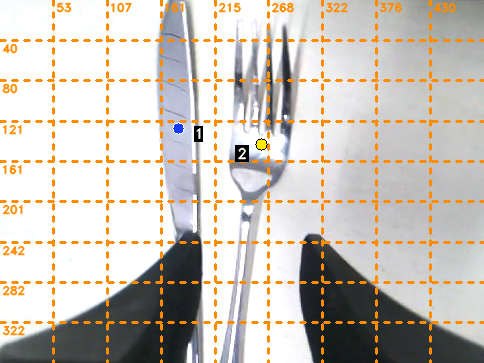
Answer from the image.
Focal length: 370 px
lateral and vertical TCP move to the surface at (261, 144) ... right 0.7 cm, up 2.7 cm
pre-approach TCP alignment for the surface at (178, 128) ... left 2.9 cm, up 3.1 cm
